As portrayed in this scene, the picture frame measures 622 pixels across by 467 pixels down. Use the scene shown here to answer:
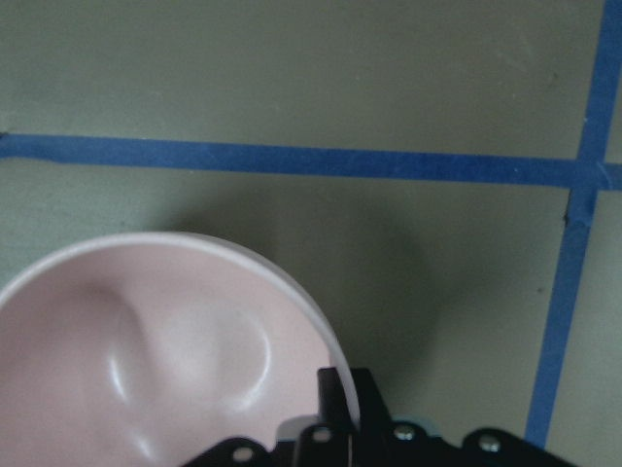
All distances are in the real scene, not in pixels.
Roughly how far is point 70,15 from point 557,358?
0.744 feet

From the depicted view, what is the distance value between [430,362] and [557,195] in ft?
0.27

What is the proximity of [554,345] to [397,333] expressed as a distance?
65mm

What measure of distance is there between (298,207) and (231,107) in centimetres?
4.4

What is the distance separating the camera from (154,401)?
0.18 meters

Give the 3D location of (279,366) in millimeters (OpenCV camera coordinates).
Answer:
(-13, 52, 179)

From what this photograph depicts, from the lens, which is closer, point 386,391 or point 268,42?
point 268,42

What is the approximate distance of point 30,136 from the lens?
0.17 meters

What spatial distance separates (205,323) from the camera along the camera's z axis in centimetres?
17.8

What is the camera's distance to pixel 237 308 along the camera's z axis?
176 millimetres

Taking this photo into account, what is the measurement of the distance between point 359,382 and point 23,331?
109mm

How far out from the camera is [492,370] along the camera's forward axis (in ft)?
0.61

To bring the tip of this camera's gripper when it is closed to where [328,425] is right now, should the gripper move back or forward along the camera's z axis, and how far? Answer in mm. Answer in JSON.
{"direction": "back", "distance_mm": 43}

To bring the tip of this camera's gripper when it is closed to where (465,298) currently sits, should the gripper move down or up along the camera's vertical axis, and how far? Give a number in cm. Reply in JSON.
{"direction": "up", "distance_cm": 3.3}

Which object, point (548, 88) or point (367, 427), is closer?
point (367, 427)

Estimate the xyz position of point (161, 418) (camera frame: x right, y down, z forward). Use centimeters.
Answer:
(-6.0, 7.4, 18.1)

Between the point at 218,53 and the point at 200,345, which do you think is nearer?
the point at 218,53

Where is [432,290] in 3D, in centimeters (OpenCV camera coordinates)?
(4.8, 2.2, 17.9)

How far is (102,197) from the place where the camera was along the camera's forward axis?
171mm

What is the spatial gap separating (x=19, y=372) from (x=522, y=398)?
191 mm

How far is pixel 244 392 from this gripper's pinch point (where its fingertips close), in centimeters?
4.7

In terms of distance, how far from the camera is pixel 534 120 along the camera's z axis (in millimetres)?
163

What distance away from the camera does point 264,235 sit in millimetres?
173

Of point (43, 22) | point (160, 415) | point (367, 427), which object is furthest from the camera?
point (160, 415)

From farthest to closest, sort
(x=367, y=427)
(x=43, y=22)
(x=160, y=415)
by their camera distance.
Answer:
1. (x=160, y=415)
2. (x=43, y=22)
3. (x=367, y=427)

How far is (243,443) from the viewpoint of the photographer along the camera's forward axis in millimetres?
107

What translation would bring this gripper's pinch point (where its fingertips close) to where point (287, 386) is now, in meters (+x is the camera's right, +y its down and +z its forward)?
(-0.022, 0.002, 0.017)
